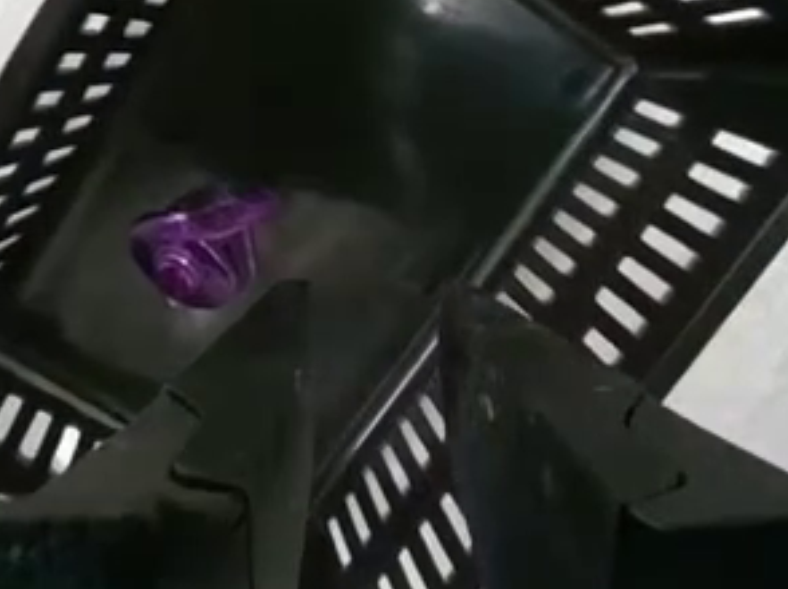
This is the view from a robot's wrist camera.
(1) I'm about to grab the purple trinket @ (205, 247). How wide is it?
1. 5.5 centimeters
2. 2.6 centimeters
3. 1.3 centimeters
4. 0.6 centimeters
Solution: 2
